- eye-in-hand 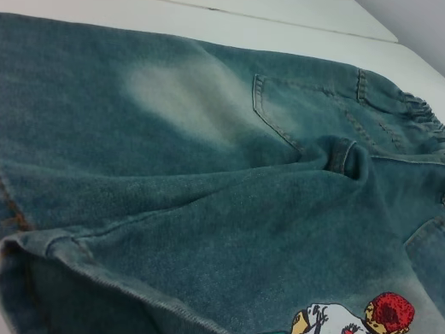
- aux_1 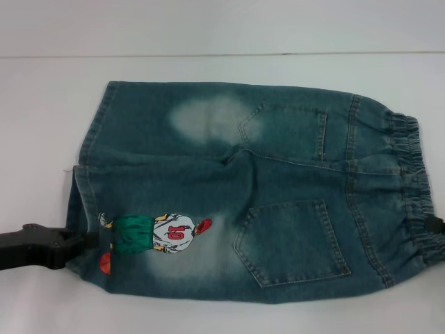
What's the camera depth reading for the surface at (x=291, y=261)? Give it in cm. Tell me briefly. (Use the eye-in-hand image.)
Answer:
Maybe 30.5 cm.
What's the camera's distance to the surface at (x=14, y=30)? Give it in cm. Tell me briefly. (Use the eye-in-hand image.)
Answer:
It's roughly 34.3 cm from the lens.
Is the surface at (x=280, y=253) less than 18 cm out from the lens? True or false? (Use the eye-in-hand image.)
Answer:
False.
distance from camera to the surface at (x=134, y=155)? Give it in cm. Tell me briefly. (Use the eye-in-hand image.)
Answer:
I'd say 31.2 cm.
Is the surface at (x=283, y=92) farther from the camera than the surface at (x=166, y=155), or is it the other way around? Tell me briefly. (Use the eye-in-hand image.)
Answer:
The surface at (x=283, y=92) is more distant.
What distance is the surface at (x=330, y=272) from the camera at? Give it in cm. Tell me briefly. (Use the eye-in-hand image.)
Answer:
It's 31.7 cm away.
